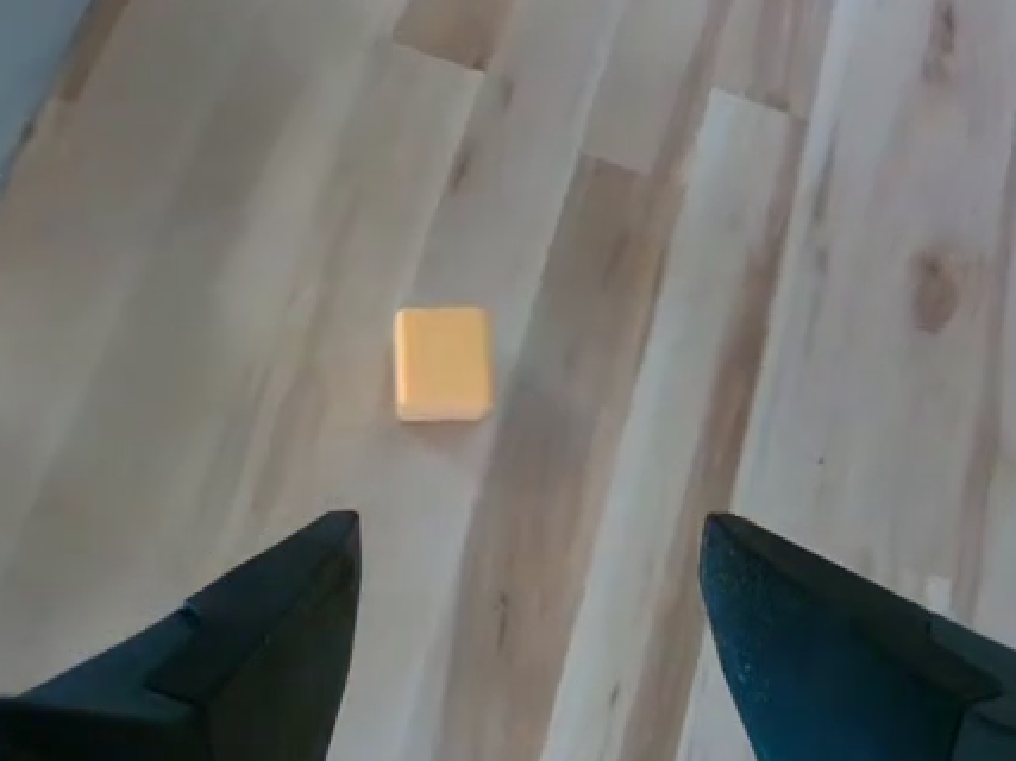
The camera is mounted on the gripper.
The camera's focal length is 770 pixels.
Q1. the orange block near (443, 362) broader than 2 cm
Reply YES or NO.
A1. YES

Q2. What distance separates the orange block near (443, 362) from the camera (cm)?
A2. about 23.8 cm

